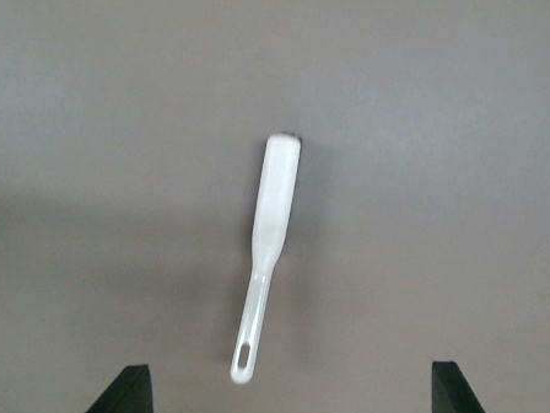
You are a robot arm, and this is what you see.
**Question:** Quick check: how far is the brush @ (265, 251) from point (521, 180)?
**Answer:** 323 mm

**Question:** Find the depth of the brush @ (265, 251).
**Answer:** Approximately 549 mm.

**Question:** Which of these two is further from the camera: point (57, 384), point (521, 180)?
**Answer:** Point (57, 384) is more distant.

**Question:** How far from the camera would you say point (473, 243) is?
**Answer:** Somewhere near 568 mm.

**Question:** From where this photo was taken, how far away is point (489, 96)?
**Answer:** Depth: 550 mm.

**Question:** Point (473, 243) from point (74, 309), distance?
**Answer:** About 507 mm, straight-line.

